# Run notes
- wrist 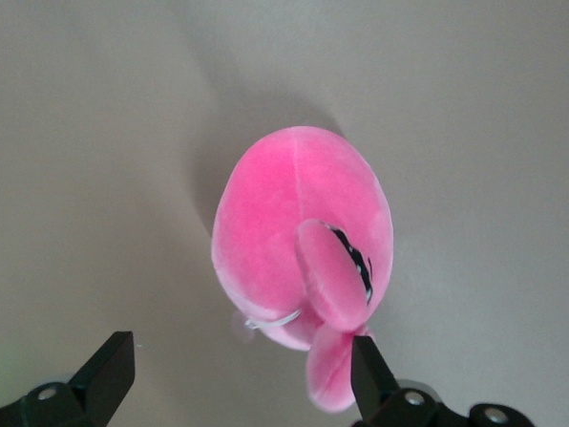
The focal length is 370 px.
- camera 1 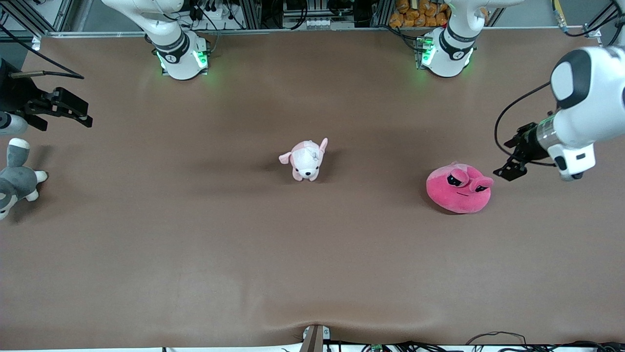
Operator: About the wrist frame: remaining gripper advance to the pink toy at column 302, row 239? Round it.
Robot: 4 cm
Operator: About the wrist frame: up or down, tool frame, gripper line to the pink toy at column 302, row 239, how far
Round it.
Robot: Up: 5 cm
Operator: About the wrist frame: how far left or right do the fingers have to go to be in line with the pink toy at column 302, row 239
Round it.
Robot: Right: 3 cm
